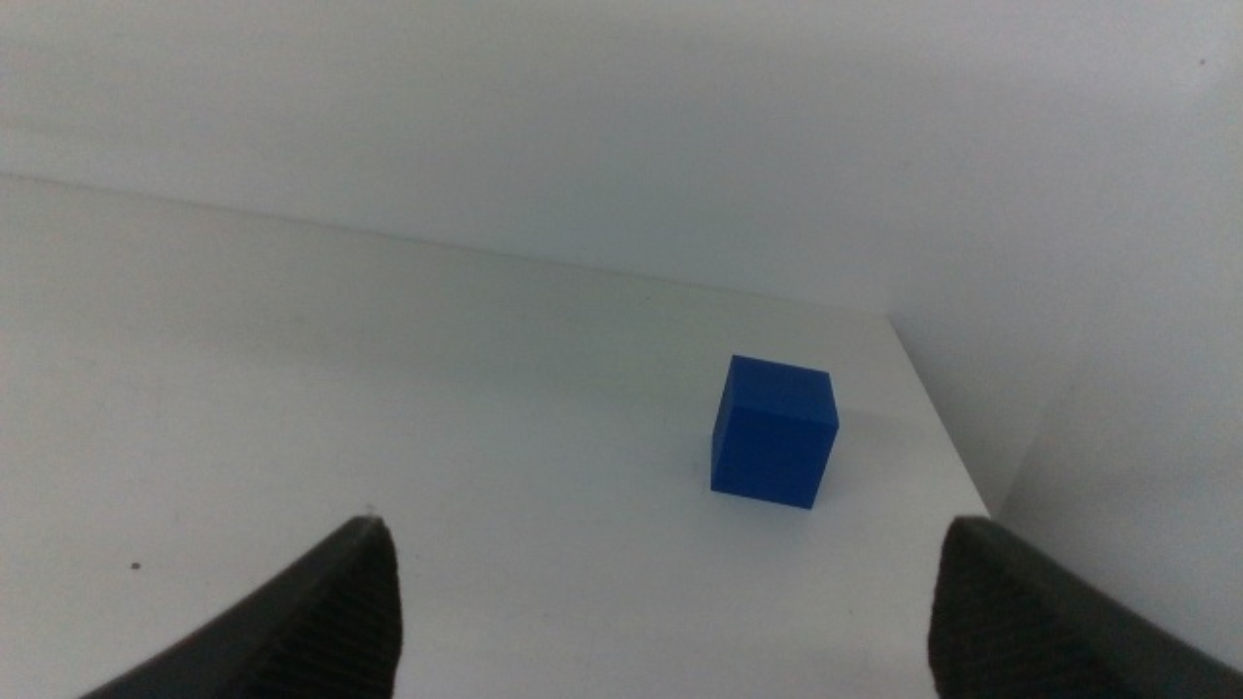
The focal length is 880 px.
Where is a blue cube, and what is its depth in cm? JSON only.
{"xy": [773, 433], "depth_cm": 39.7}
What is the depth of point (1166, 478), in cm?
54.5
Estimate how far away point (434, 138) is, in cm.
60.6
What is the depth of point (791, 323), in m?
0.624
